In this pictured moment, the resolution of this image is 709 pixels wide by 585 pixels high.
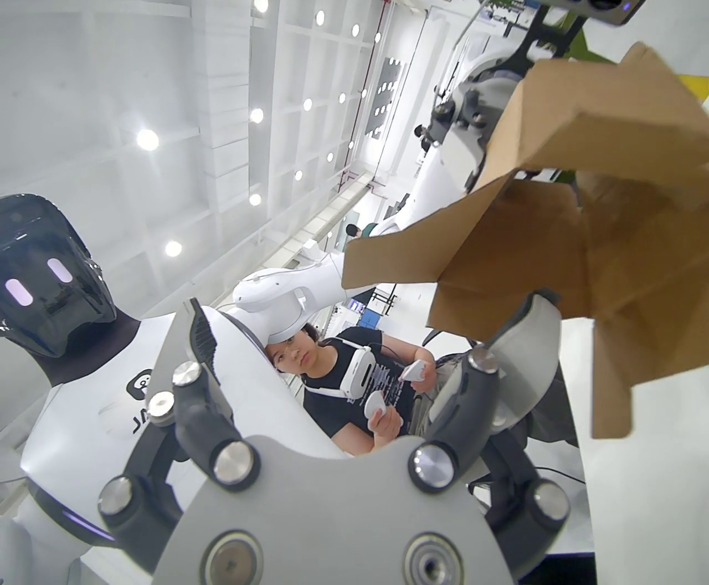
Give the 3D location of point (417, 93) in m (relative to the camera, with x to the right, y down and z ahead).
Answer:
(1.287, -3.535, 4.955)

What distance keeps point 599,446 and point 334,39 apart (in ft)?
19.086

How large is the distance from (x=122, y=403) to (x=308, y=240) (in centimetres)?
560.8

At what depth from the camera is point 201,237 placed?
426.3 centimetres

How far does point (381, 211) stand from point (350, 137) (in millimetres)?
1851

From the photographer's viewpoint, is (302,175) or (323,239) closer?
(302,175)

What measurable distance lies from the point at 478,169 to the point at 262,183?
16.529 ft

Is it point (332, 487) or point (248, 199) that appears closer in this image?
point (332, 487)

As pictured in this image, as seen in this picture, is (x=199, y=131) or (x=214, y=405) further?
(x=199, y=131)

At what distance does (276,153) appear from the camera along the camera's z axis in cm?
456.1

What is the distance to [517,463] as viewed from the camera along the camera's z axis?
0.071m

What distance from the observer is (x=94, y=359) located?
0.999 ft

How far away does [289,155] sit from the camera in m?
4.799

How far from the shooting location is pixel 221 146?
3781 mm

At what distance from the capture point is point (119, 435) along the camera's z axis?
0.781ft

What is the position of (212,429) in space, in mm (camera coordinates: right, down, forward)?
(-33, 36, 61)

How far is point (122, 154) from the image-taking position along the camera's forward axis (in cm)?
296.7

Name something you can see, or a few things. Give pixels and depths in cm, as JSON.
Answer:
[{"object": "carton", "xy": [555, 238], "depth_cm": 16.0}]
